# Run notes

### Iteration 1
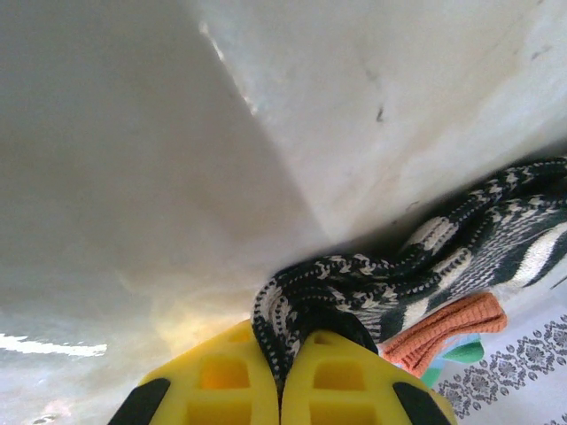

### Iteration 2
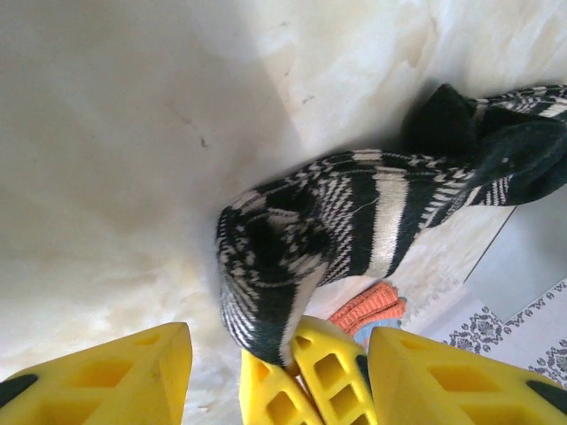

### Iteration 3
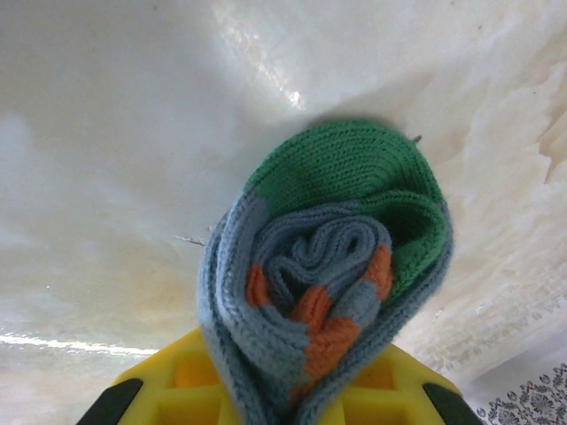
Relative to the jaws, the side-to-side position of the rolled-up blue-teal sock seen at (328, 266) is 10 millimetres right.
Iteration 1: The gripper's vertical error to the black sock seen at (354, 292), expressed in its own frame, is 18 millimetres up.
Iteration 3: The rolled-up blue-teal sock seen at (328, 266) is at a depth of 75 millimetres.
